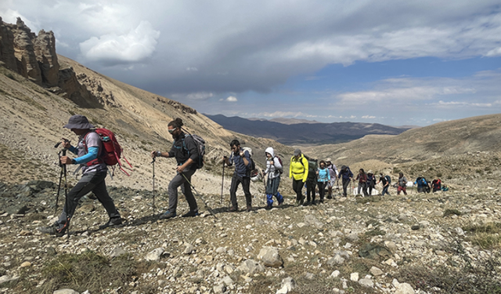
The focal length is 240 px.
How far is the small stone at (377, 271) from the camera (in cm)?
412.1
